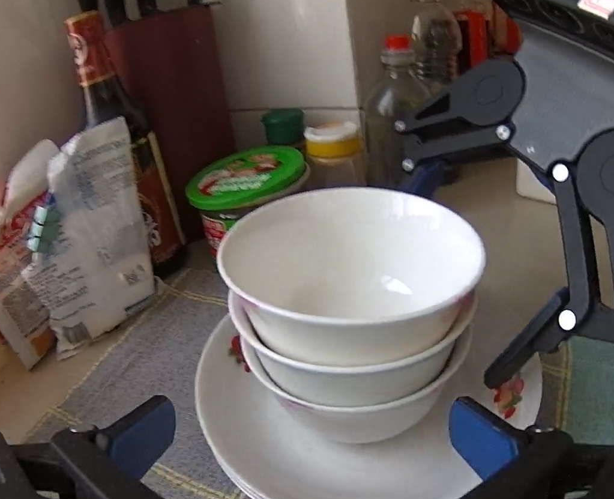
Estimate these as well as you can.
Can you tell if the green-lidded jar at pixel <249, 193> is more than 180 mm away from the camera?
Yes

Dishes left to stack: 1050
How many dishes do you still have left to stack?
I have 1050 dishes left to stack.

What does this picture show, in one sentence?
It shows stacked white bowls on plates on a kitchen counter, with food containers and bottles behind them and robotic gripper parts around them.

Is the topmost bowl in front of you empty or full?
The topmost bowl is empty.

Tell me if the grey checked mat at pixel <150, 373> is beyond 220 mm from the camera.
Yes

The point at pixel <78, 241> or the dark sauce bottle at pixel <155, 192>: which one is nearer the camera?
The point at pixel <78, 241>

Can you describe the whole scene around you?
A stack of white bowls sits on white plates with red floral decoration, on a grey cloth mat. Behind them are bags, a dark bottle, a green-lidded container and other jars and bottles against a tiled wall. Black gripper parts, some with blue pads, reach in from the edges of the view.

